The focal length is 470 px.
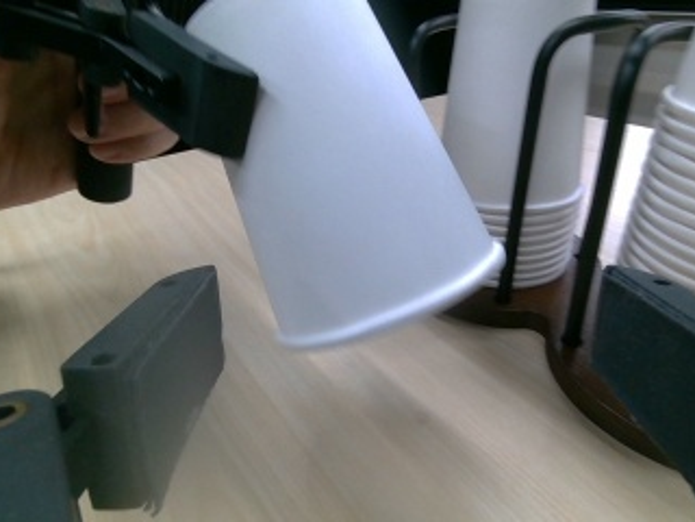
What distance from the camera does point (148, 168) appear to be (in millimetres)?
437

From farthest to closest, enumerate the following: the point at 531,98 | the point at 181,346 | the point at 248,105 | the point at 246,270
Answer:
the point at 246,270 → the point at 531,98 → the point at 248,105 → the point at 181,346

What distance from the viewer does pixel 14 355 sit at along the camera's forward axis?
0.758 feet

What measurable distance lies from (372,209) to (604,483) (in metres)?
0.12

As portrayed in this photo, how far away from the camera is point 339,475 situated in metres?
0.17

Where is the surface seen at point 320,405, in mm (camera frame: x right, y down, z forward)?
(-11, 59, 192)

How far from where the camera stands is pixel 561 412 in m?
0.18

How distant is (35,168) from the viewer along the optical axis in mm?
214

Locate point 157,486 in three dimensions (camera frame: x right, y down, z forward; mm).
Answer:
(-28, 34, 72)

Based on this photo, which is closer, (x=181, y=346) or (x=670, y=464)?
(x=181, y=346)

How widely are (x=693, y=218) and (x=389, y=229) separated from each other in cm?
10.1

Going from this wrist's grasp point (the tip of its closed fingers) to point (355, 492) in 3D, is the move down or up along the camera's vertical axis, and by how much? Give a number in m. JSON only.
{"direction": "down", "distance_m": 0.072}

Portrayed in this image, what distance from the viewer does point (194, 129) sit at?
0.12m

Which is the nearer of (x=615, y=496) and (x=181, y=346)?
(x=181, y=346)

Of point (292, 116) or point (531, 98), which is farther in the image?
point (531, 98)

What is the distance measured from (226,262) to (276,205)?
0.595ft

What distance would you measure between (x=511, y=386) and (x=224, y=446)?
0.12 meters

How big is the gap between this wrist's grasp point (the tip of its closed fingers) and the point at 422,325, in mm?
123

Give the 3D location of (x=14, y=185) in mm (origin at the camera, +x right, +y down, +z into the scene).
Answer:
(-148, -33, 214)

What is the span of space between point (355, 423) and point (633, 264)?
0.12 m

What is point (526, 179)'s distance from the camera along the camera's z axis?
0.19 m

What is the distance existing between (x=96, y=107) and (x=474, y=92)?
0.14m

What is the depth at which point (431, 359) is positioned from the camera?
0.21 metres

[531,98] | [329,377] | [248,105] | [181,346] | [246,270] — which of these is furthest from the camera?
[246,270]

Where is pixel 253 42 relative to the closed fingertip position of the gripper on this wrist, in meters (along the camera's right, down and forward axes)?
(-0.035, -0.058, 0.000)

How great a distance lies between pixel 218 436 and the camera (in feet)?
0.60

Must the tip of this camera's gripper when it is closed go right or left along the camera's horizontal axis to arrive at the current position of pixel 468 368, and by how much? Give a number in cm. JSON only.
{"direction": "right", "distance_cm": 4.0}
